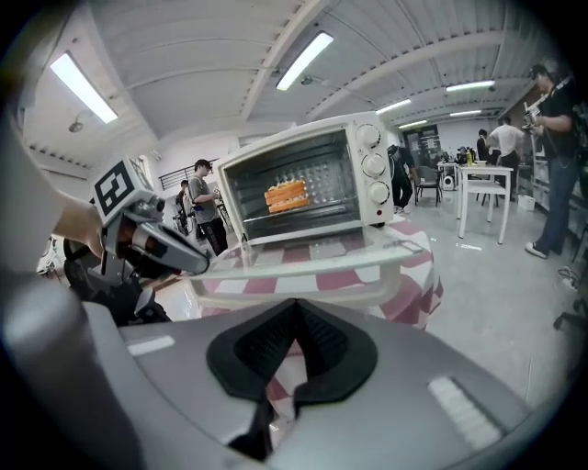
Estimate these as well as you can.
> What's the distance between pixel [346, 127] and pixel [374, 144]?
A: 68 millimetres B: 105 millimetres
A: 68 millimetres
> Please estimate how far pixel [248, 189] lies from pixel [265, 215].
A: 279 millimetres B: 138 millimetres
B: 138 millimetres
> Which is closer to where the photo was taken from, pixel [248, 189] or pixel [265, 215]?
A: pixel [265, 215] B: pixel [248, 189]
A: pixel [265, 215]
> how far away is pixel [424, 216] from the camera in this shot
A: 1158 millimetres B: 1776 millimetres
B: 1776 millimetres
